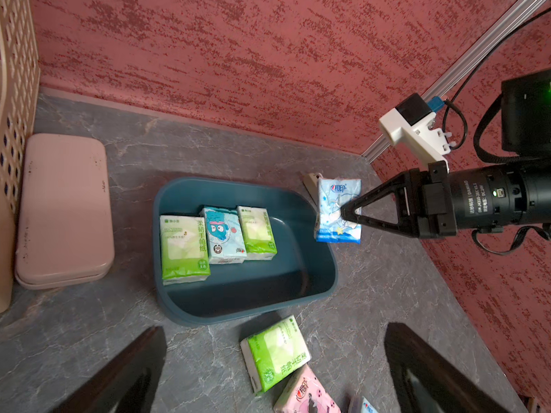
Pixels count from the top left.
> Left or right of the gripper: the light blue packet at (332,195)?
right
